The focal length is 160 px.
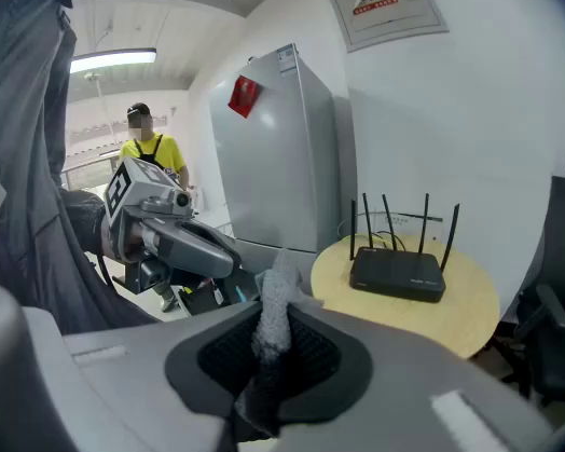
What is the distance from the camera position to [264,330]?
0.09 m

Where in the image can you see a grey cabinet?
(274, 155)

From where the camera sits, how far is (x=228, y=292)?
0.78 metres

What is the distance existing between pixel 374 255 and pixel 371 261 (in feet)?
0.13

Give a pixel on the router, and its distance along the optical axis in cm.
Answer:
(398, 271), 38.6 cm

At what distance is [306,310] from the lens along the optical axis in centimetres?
9.2

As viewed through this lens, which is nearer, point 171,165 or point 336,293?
point 336,293

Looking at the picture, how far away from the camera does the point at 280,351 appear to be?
82 millimetres

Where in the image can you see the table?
(467, 322)

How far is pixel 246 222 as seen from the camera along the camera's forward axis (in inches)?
33.51

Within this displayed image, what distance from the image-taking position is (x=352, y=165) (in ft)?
3.06

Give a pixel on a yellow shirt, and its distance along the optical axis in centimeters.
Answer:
(170,152), 119.3 centimeters

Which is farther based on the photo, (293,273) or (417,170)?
(417,170)

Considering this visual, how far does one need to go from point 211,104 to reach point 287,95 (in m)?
0.46

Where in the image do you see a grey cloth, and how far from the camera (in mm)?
[272, 322], 92 mm

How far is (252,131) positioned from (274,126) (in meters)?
0.11

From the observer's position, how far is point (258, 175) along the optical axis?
696 mm

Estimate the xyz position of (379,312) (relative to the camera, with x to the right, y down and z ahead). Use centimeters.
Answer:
(23.0, 20.3, 33.1)

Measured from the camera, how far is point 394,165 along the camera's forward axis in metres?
0.62

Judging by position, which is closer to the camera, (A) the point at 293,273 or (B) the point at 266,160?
(A) the point at 293,273

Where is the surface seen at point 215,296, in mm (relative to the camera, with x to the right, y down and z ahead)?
(-302, 320, 667)

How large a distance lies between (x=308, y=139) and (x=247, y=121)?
29.5 centimetres
